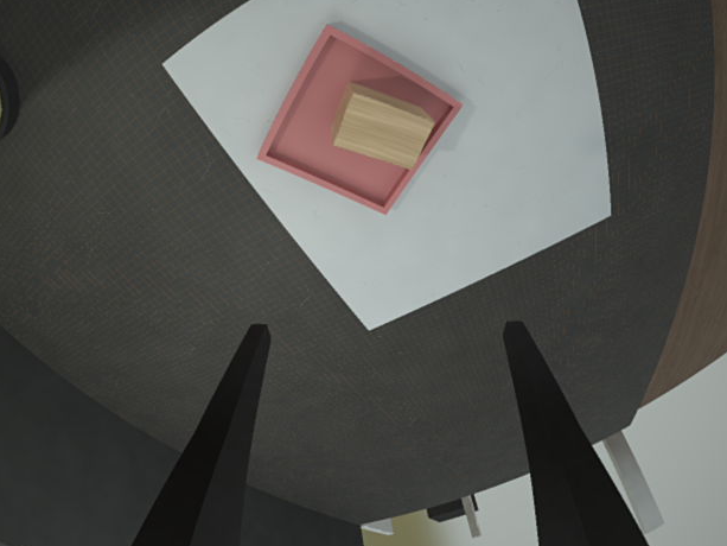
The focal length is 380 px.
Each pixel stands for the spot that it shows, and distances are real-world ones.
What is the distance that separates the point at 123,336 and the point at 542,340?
607 millimetres

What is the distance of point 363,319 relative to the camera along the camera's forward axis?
0.451 m

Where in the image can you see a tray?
(317, 110)

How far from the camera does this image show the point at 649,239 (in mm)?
426

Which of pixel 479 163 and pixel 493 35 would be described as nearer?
pixel 493 35

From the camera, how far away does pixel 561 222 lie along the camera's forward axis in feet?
1.280

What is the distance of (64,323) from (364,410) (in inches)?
18.89

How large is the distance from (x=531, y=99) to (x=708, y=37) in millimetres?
271

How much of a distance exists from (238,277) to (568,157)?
1.213 feet

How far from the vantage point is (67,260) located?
0.339m

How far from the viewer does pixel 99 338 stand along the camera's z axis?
0.421 metres

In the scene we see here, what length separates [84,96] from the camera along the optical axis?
240 mm

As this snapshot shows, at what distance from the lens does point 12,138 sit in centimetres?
24.0

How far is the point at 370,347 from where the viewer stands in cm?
48.6

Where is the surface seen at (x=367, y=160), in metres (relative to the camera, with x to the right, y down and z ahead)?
(0.003, -0.098, 0.319)

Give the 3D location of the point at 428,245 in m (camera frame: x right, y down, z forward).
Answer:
(0.068, -0.029, 0.390)

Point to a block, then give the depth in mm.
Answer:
[380, 126], 257 mm

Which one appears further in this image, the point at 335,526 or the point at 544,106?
the point at 335,526
